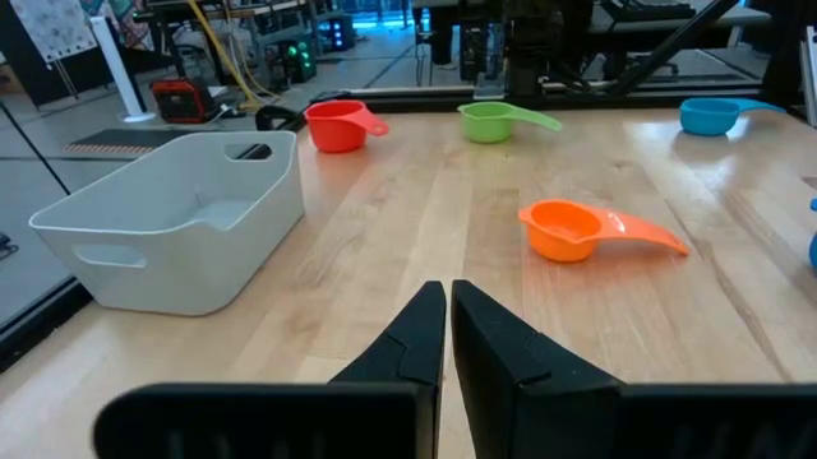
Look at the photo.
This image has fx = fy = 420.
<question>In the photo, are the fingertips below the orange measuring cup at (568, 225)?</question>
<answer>yes</answer>
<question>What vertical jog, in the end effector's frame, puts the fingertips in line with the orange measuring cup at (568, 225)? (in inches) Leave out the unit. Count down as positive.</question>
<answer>2.2</answer>
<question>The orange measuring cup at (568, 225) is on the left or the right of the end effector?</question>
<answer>right</answer>
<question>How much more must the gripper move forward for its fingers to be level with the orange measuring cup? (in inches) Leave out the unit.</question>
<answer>9.2</answer>
